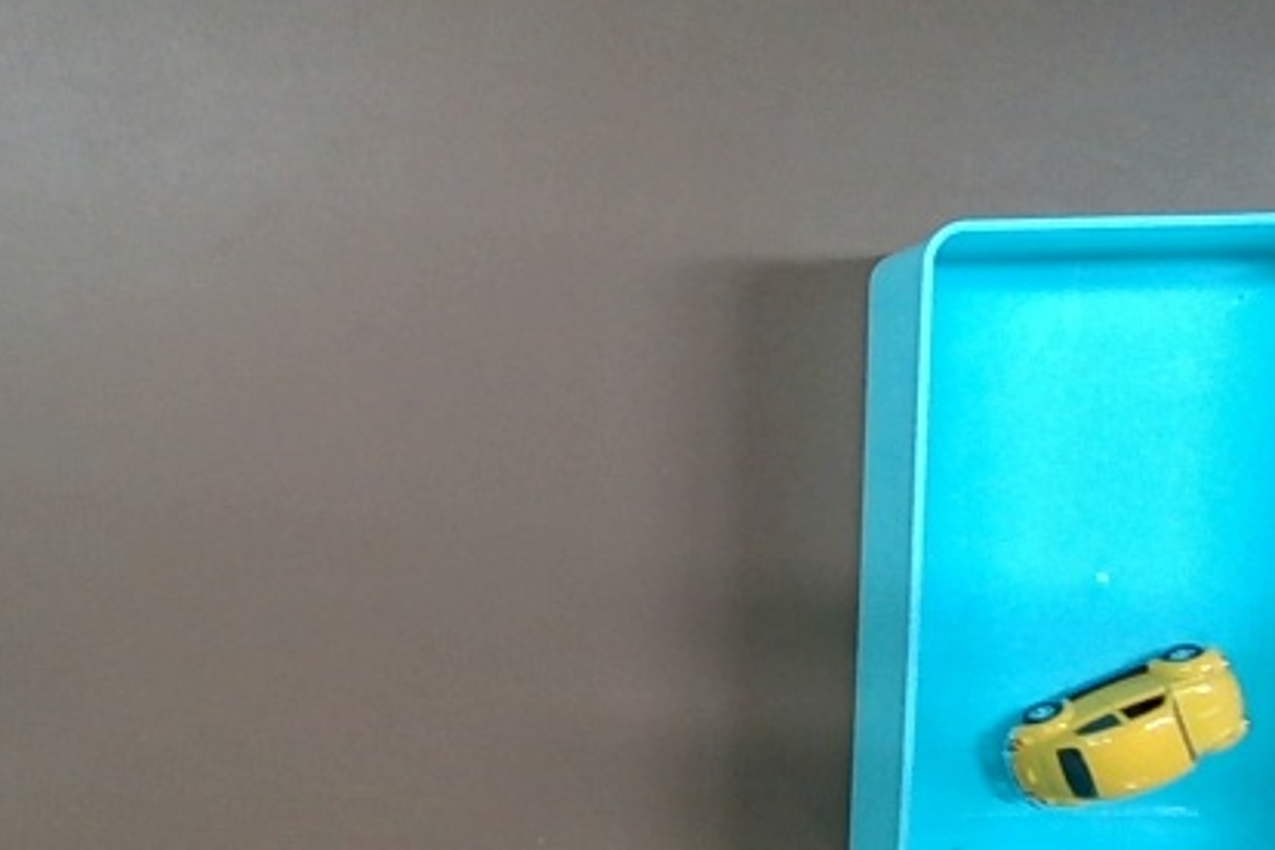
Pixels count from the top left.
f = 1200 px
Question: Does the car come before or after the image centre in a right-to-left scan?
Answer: before

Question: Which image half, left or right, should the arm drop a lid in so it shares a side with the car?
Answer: right

